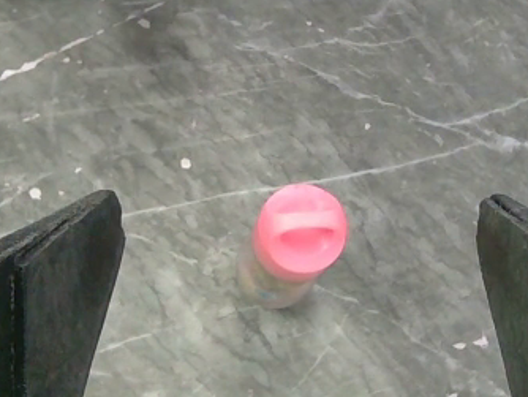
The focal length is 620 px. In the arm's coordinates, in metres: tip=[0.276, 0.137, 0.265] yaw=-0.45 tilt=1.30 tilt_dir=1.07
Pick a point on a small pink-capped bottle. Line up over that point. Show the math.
Small pink-capped bottle: at (299, 238)
Spot straight below the gripper: (241, 323)
Gap right in the picture ≈ 0.017 m
Gap up in the picture ≈ 0.023 m
Picture right, in the arm's axes = (cos(yaw), sin(yaw)) = (cos(-0.45), sin(-0.45)) = (0.900, -0.435)
Picture up, in the arm's axes = (-sin(yaw), cos(yaw)) = (0.435, 0.900)
Move = gap right × picture right + gap up × picture up = 0.017 × (0.900, -0.435) + 0.023 × (0.435, 0.900) = (0.025, 0.013) m
Goal = tip + move = (0.276, 0.137) + (0.025, 0.013) = (0.301, 0.150) m
Distance to move = √(0.025² + 0.013²) = 0.028 m
Lined up before the move (within 0.02 m)? 0.028 ≥ 0.02, so no
